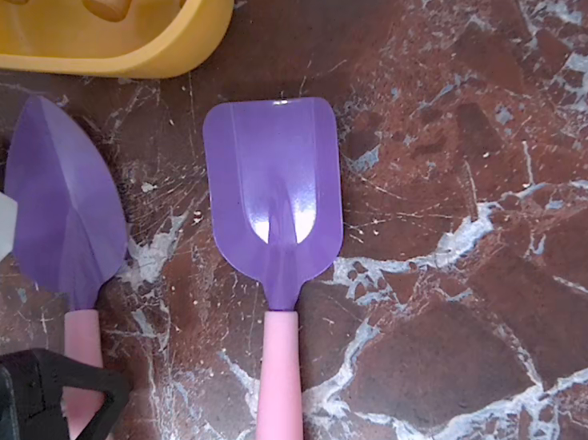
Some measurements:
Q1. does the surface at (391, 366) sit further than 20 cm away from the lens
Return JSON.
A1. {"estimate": true}

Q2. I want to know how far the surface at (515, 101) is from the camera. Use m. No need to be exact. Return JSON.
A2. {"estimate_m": 0.26}

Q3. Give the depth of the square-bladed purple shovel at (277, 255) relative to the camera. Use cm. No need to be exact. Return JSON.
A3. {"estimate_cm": 28}

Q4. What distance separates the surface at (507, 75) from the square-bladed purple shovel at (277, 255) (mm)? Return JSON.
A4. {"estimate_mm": 144}

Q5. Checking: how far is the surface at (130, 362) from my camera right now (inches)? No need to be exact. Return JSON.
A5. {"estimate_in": 12}

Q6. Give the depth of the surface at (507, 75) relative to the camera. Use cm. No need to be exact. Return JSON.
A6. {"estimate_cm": 26}

